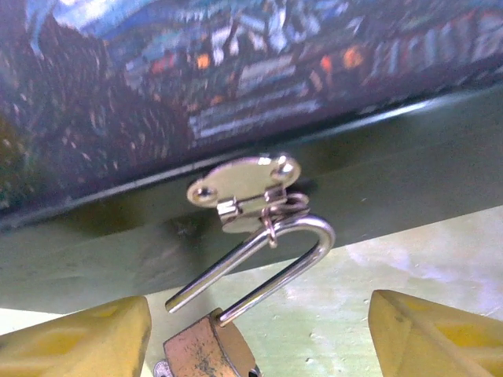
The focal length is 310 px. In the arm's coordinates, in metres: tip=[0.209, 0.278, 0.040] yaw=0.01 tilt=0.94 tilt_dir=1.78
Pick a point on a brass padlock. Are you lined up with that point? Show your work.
Brass padlock: pixel (206, 352)
Where the gripper would land if lowered straight down: (280, 317)
Gap right in the picture ≈ -0.021 m
Gap up in the picture ≈ -0.012 m
Picture right, in the arm's axes = (cos(yaw), sin(yaw)) = (cos(0.01), sin(0.01)) = (1.000, 0.010)
Picture up, in the arm's axes = (-sin(yaw), cos(yaw)) = (-0.010, 1.000)
Move = gap right * picture right + gap up * picture up = -0.021 * (1.000, 0.010) + (-0.012) * (-0.010, 1.000) = (-0.021, -0.012) m
Goal = tip + move = (0.209, 0.278) + (-0.021, -0.012) = (0.188, 0.266) m
Length of the move = sqrt((-0.021)^2 + (-0.012)^2) = 0.024 m
Lined up (within 0.02 m)? 0.024 >= 0.02, so no
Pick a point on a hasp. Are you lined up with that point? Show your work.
Hasp: pixel (244, 184)
Where the gripper would land if lowered straight down: (280, 317)
Gap right in the picture ≈ 0.009 m, ignoring height (the point only appears left of the landing spot because of the viewpoint)
Gap up in the picture ≈ 0.019 m
Picture right, in the arm's axes = (cos(yaw), sin(yaw)) = (cos(0.01), sin(0.01)) = (1.000, 0.010)
Picture up, in the arm's axes = (-sin(yaw), cos(yaw)) = (-0.010, 1.000)
Move = gap right * picture right + gap up * picture up = 0.009 * (1.000, 0.010) + 0.019 * (-0.010, 1.000) = (0.009, 0.019) m
Goal = tip + move = (0.209, 0.278) + (0.009, 0.019) = (0.218, 0.297) m
Length of the move = sqrt(0.009^2 + 0.019^2) = 0.021 m
Lined up (within 0.02 m)? 0.021 >= 0.02, so no
